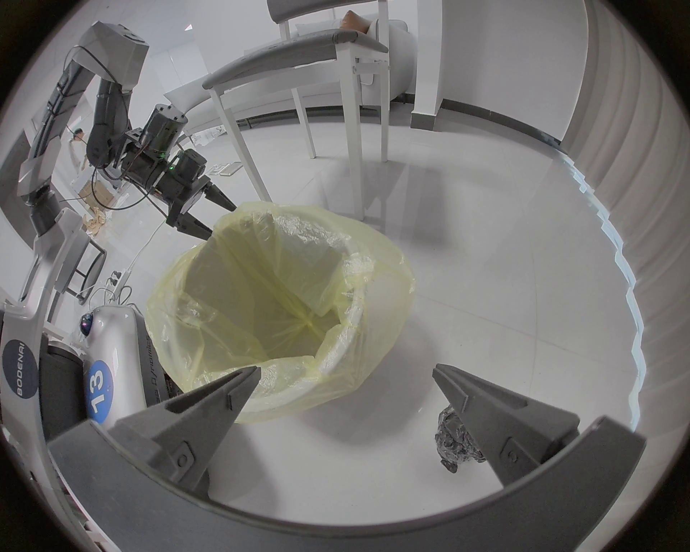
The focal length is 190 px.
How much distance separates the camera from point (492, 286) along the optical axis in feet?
1.231

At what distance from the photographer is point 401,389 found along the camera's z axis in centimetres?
30.4

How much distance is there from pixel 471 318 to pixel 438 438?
0.816 feet

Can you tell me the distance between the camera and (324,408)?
0.993ft

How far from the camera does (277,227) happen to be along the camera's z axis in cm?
21.6

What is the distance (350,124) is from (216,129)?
2.459 metres

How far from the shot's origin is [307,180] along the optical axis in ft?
2.200

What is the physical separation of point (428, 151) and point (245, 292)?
3.029ft

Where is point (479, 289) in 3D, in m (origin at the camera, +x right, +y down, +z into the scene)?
(0.313, 0.030, 0.377)

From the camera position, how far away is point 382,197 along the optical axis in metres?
0.566

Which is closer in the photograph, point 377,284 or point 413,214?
point 377,284

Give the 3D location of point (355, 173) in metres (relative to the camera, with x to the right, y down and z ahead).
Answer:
(0.023, -0.239, 0.396)

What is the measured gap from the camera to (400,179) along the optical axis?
0.607 meters

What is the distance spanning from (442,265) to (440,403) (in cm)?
30.3

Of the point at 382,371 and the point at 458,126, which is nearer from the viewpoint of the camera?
the point at 382,371

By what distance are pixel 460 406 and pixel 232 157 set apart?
1456mm

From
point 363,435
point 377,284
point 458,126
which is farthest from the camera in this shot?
point 458,126

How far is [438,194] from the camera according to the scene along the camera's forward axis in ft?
1.811

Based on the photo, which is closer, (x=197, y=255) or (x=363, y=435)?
(x=197, y=255)

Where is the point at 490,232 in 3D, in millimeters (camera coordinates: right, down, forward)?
(425, -128, 452)

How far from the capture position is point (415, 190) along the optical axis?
570 mm

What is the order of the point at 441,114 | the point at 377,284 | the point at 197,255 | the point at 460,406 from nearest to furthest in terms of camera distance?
1. the point at 460,406
2. the point at 377,284
3. the point at 197,255
4. the point at 441,114

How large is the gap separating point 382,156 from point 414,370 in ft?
2.459
